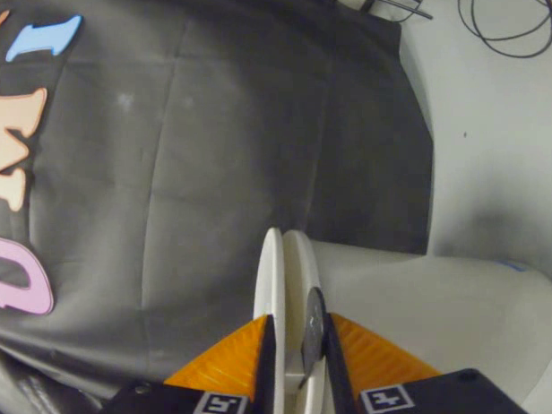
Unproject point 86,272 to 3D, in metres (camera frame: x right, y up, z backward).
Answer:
(-0.457, -0.188, -0.565)

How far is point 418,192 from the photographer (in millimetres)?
492

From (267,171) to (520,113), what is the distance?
432mm

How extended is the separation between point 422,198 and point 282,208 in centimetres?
26.3

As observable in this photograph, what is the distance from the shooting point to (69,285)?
577mm

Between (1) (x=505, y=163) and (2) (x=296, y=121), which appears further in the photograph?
(2) (x=296, y=121)

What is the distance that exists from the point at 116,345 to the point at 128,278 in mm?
264

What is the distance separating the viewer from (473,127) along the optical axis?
37.9 centimetres

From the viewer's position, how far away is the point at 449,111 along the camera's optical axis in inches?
17.33

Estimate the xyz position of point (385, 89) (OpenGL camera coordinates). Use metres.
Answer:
(0.211, 0.262, -0.490)

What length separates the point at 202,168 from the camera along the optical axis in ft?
1.68

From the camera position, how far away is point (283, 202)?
516 millimetres

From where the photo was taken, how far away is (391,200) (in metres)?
0.50

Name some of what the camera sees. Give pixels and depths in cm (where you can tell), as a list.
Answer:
- white bowl (446, 306)
- white toilet lid (270, 280)
- white floor (507, 144): 30.6 cm
- black cloth wall (222, 153): 50.6 cm

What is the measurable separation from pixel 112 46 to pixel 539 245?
0.88 m

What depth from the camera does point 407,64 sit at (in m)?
0.57

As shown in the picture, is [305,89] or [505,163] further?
[305,89]
